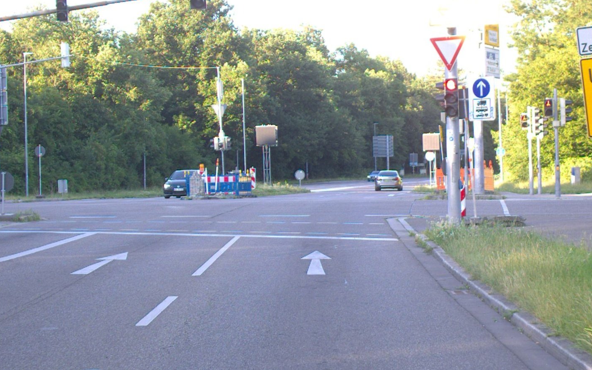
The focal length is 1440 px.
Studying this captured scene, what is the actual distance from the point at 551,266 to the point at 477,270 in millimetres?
2754

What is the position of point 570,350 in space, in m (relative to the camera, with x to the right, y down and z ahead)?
(2.14, 1.28, 11.17)

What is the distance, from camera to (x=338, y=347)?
39.0 ft

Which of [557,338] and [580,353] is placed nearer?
[580,353]

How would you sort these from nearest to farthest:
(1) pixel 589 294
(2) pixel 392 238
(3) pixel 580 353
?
(3) pixel 580 353 < (1) pixel 589 294 < (2) pixel 392 238

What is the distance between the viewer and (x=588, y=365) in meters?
10.4

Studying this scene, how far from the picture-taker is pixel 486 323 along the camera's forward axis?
1376 cm

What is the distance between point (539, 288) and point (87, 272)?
7925mm

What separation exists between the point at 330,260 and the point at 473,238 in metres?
2.35

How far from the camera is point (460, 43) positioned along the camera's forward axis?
30.0 meters

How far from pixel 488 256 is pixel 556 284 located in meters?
5.40

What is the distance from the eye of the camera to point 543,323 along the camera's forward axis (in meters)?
12.8

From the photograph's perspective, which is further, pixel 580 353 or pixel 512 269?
pixel 512 269

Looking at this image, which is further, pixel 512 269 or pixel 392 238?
pixel 392 238

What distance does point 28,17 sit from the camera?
121 feet

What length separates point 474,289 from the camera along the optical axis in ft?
57.5

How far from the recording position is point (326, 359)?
11102 millimetres

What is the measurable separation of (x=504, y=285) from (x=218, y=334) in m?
4.79

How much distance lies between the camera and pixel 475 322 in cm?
1375

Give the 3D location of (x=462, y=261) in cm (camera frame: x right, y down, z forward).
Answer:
(245, 112, 2121)

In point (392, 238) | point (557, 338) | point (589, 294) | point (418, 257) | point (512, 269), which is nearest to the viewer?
point (557, 338)

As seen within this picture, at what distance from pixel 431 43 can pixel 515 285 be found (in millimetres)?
14544

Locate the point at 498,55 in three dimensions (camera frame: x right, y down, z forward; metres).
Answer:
(7.98, -5.08, 56.71)
